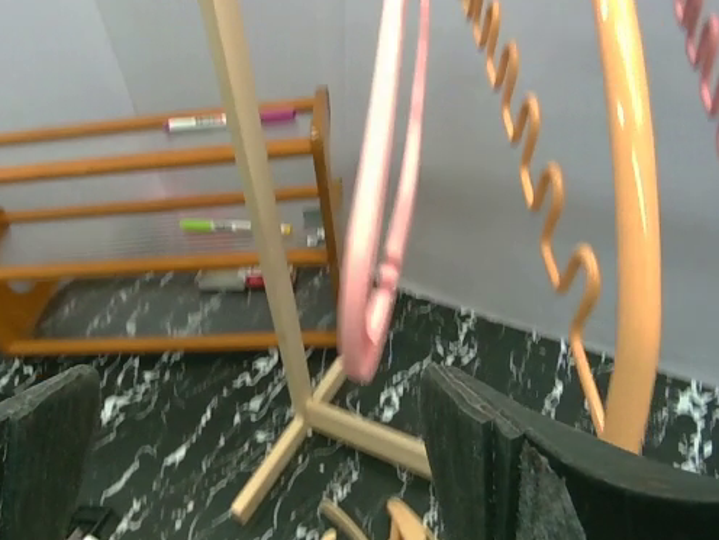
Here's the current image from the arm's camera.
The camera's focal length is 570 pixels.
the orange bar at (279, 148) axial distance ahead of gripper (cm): 38
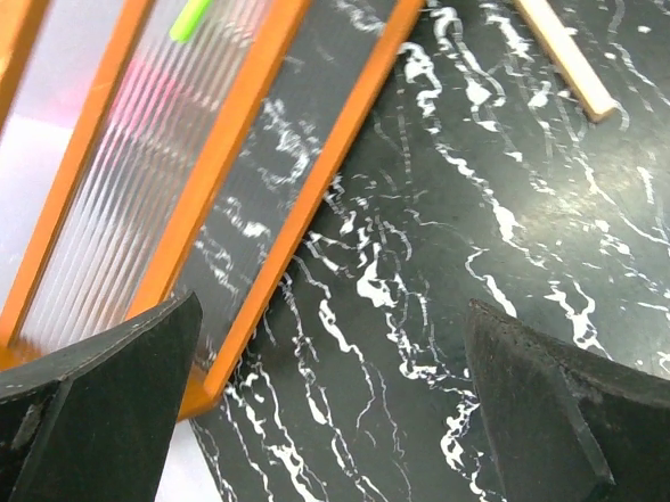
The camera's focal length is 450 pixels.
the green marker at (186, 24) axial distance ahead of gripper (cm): 22
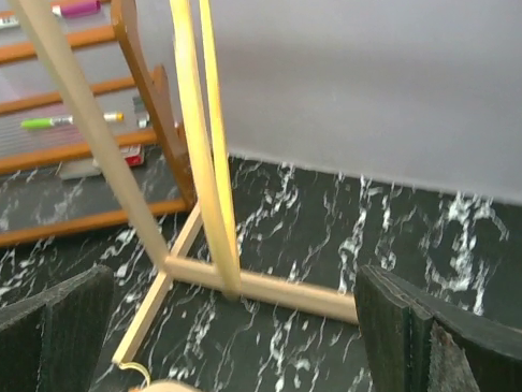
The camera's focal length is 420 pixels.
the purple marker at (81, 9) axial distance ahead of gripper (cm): 38
